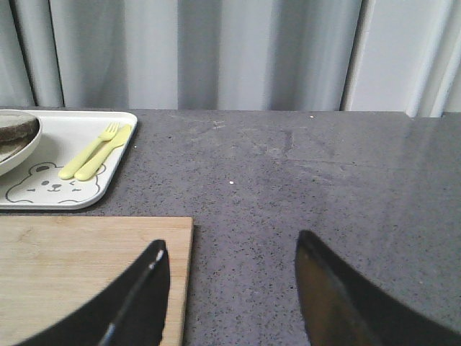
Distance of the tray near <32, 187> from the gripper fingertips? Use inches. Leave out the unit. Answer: 17.0
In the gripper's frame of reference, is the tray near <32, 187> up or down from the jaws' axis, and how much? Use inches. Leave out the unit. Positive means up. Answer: -4.7
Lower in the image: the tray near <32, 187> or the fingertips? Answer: the fingertips
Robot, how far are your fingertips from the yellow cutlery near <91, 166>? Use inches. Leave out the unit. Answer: 16.9
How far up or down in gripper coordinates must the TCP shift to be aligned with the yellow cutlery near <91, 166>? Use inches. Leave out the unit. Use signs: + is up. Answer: -4.2
